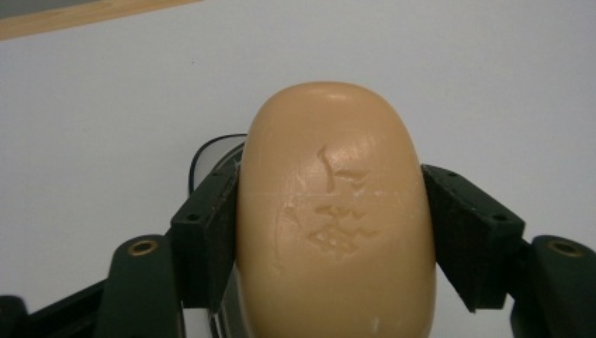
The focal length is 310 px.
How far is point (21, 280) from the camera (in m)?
0.172
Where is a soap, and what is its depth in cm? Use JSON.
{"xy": [336, 248], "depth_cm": 7.4}
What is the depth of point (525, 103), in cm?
23.8
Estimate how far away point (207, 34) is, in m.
0.281
